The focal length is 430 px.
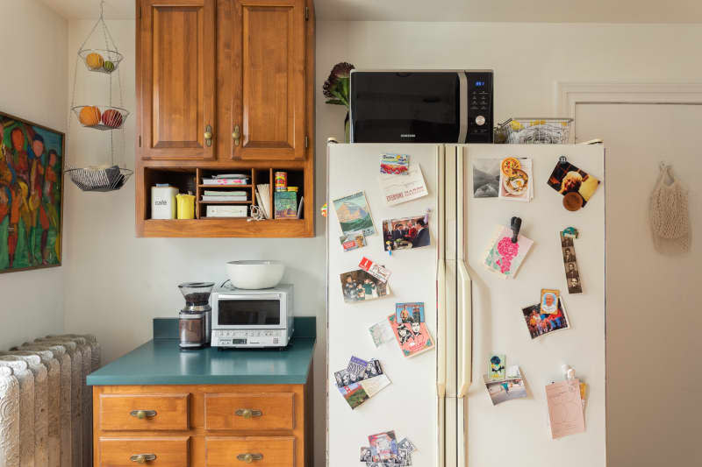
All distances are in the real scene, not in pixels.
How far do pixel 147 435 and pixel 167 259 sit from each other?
912 millimetres

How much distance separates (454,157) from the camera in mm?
1542

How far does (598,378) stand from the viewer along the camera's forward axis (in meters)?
1.54

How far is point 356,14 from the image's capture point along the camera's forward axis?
2172 mm

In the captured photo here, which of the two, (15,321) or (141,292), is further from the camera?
(141,292)

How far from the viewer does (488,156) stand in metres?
1.54

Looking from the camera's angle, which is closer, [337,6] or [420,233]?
[420,233]

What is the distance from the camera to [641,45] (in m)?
2.26

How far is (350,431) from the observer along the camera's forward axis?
5.01 ft

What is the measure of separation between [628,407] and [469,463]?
4.19 feet

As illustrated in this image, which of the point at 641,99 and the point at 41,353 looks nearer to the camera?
the point at 41,353

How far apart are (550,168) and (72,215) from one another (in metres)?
2.30

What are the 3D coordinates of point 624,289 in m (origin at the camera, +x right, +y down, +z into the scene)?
(1.45, 0.30, 2.27)

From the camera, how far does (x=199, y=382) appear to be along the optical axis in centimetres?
164

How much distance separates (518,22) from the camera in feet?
7.40

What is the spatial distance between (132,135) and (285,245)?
0.99m

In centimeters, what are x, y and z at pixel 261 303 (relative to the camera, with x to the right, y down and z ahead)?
(-41, 33, 198)

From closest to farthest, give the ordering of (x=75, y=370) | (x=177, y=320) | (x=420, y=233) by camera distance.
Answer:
(x=420, y=233) → (x=75, y=370) → (x=177, y=320)

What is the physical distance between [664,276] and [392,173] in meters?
1.75

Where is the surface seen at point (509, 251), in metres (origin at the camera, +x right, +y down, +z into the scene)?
(0.57, 0.07, 1.53)

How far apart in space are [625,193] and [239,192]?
200 centimetres

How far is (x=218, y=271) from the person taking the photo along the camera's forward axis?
89.0 inches

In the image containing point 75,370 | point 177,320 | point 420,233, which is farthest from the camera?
point 177,320
